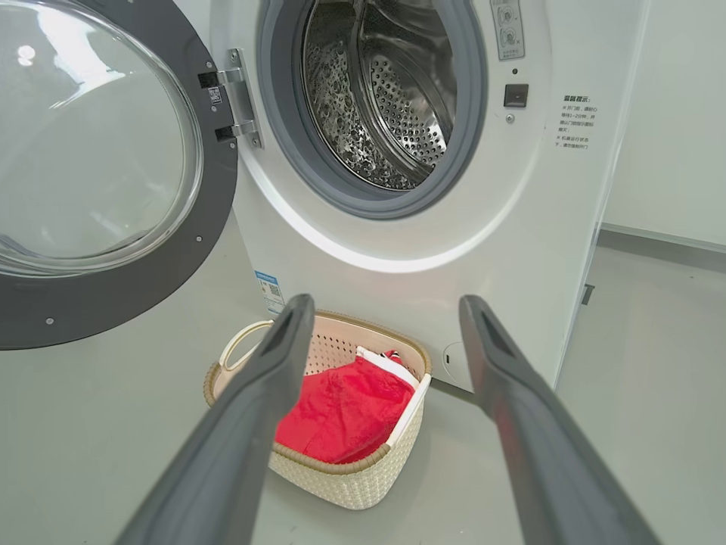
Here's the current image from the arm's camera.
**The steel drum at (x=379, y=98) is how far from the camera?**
From the viewpoint of this photo, the steel drum at (x=379, y=98) is 82.6 centimetres away.

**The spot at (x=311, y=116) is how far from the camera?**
From the viewpoint of this photo, the spot at (x=311, y=116) is 58.3 centimetres away.

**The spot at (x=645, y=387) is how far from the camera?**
From the viewpoint of this photo, the spot at (x=645, y=387) is 59.9 centimetres away.

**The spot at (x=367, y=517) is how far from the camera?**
From the viewpoint of this photo, the spot at (x=367, y=517) is 46.9 centimetres away.

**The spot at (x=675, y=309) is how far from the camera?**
From the viewpoint of this photo, the spot at (x=675, y=309) is 75.6 centimetres away.

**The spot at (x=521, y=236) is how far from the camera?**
From the viewpoint of this photo, the spot at (x=521, y=236) is 41.2 centimetres away.

